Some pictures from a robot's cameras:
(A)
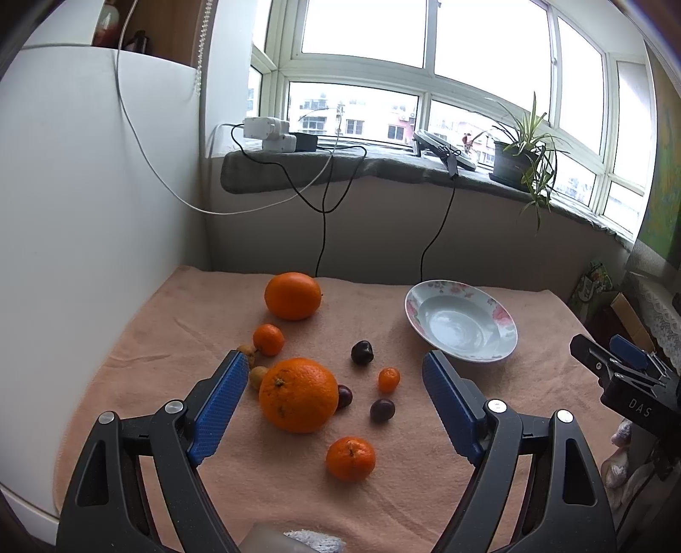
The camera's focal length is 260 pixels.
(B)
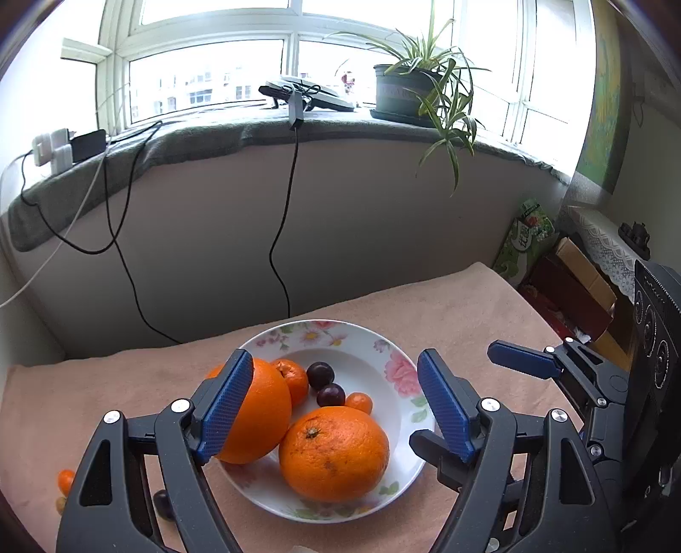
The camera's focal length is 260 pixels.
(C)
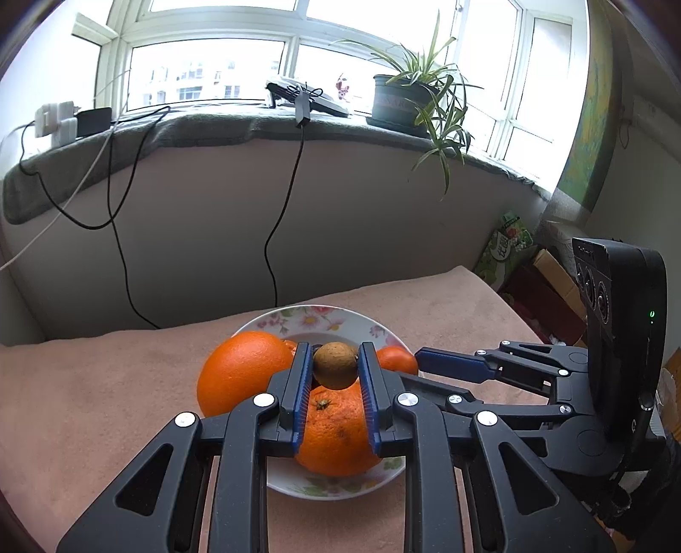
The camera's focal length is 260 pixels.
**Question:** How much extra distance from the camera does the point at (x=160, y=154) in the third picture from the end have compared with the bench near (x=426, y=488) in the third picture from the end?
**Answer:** 14.4 cm.

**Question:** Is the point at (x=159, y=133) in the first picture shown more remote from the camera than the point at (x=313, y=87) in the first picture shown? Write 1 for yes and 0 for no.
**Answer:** 0

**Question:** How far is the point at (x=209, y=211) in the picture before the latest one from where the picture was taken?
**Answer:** 30.7 cm.

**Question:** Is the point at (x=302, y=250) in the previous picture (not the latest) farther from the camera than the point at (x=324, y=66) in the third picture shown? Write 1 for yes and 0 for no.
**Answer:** 0

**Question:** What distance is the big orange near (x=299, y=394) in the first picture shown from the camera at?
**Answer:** 20.2 cm.

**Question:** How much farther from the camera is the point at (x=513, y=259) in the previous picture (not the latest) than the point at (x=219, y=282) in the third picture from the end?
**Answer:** 26.5 cm.

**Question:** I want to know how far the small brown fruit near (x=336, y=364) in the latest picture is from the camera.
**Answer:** 11.5 cm.

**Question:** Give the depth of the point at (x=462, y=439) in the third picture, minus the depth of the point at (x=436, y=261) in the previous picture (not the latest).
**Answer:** -52.7 cm.

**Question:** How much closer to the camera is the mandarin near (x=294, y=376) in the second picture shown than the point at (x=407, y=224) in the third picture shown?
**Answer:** 32.3 cm.

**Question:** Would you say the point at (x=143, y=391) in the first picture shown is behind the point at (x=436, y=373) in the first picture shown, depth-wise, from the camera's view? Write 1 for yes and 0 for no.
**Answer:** 1

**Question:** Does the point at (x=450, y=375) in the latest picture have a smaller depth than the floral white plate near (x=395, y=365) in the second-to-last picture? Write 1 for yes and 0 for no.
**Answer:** 1

